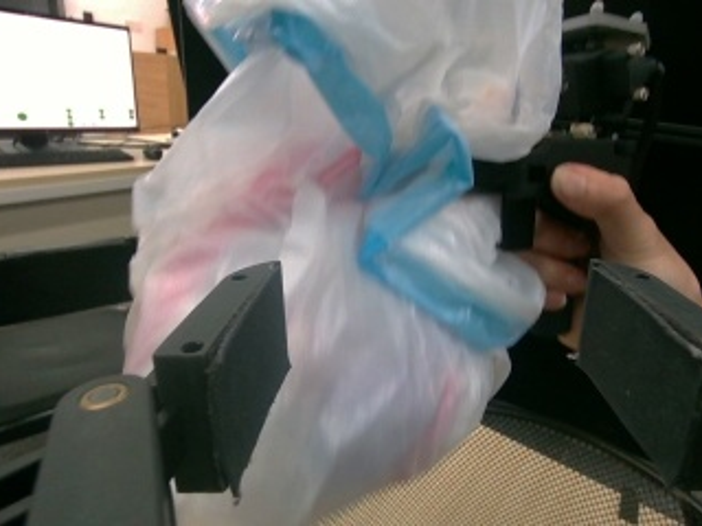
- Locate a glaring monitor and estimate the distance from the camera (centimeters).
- (29, 66), 154.6 cm
